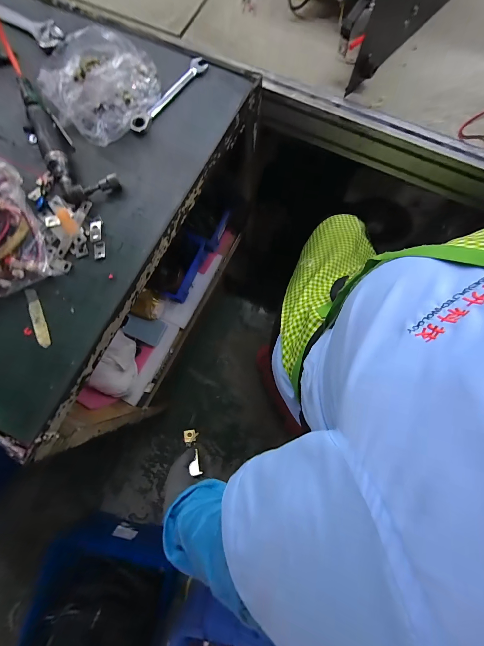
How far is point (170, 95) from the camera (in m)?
0.492
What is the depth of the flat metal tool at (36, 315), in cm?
42.7
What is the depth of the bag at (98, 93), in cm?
48.0
